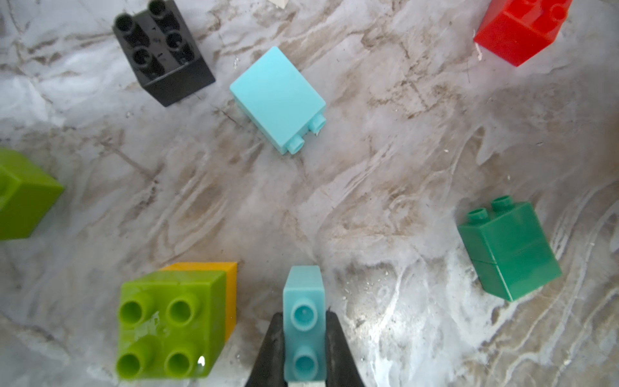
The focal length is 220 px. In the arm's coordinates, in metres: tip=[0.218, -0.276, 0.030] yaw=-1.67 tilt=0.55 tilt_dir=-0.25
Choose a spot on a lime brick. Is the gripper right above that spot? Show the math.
Lime brick: at (172, 304)
Spot straight below the gripper: (306, 324)
Offset right in the picture: about -0.048 m
Offset up in the picture: about 0.016 m
Picture right, in the arm's axes = (cos(yaw), sin(yaw)) = (cos(-1.67), sin(-1.67)) = (-0.099, -0.995)
Picture up, in the arm's axes = (-sin(yaw), cos(yaw)) = (0.995, -0.099)
Move = offset right * picture right + offset up * picture up = -0.048 * (-0.099, -0.995) + 0.016 * (0.995, -0.099) = (0.021, 0.046) m
Goal = tip + move = (0.218, -0.276) + (0.021, 0.046) = (0.239, -0.230) m
Distance to move = sqrt(0.021^2 + 0.046^2) = 0.051 m
Lined up (within 0.02 m)? 0.051 >= 0.02, so no
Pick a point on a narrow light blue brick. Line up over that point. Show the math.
Narrow light blue brick: at (276, 97)
Spot straight below the gripper: (306, 324)
Offset right in the picture: about -0.015 m
Offset up in the picture: about 0.099 m
Picture right, in the arm's axes = (cos(yaw), sin(yaw)) = (cos(-1.67), sin(-1.67)) = (-0.099, -0.995)
Picture up, in the arm's axes = (-sin(yaw), cos(yaw)) = (0.995, -0.099)
Move = offset right * picture right + offset up * picture up = -0.015 * (-0.099, -0.995) + 0.099 * (0.995, -0.099) = (0.100, 0.005) m
Goal = tip + move = (0.218, -0.276) + (0.100, 0.005) = (0.318, -0.271) m
Distance to move = sqrt(0.100^2 + 0.005^2) = 0.100 m
Lined up before the move (within 0.02 m)? 0.100 >= 0.02, so no
